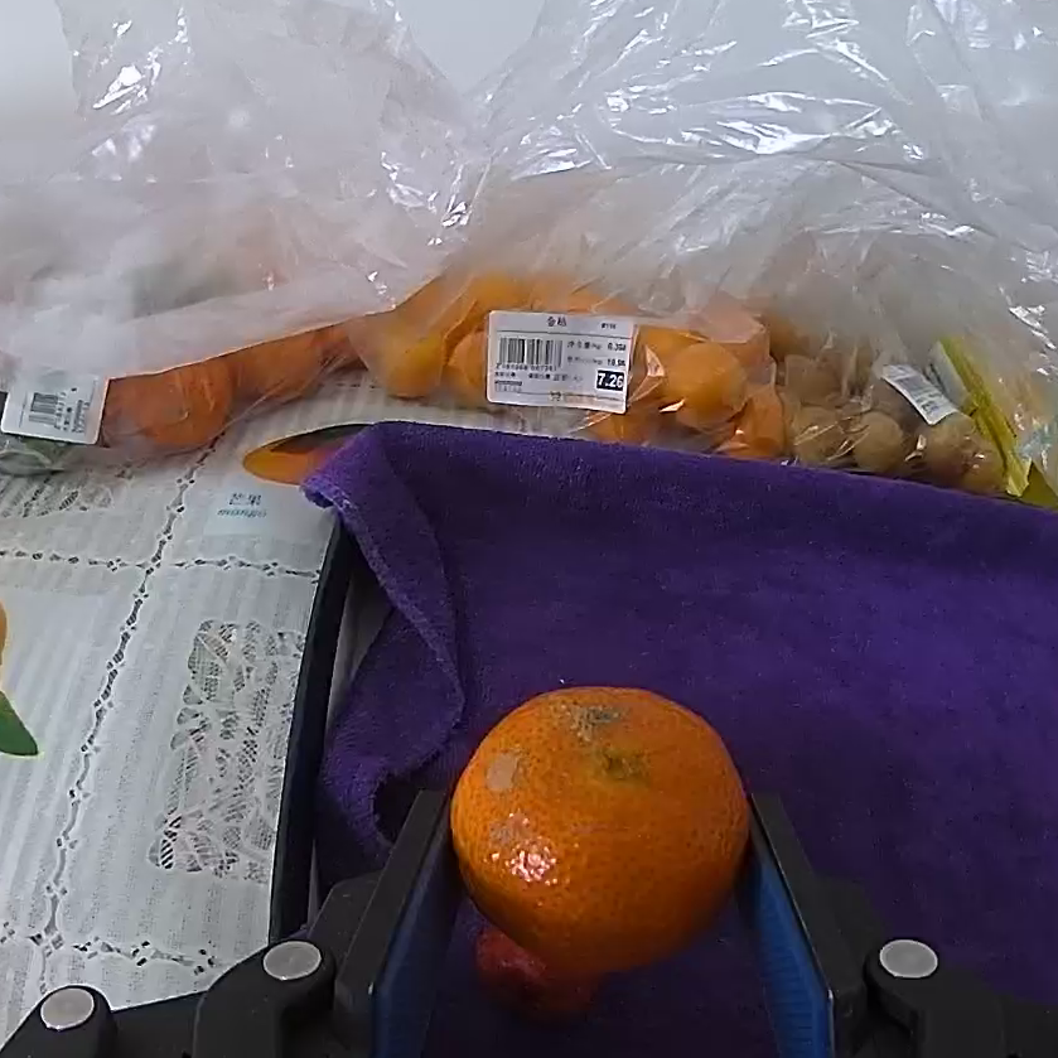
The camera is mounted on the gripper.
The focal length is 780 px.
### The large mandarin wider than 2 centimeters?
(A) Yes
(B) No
(A)

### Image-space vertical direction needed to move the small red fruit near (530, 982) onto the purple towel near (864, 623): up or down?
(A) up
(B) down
(A)

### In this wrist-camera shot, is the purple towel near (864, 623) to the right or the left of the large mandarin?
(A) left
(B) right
(B)

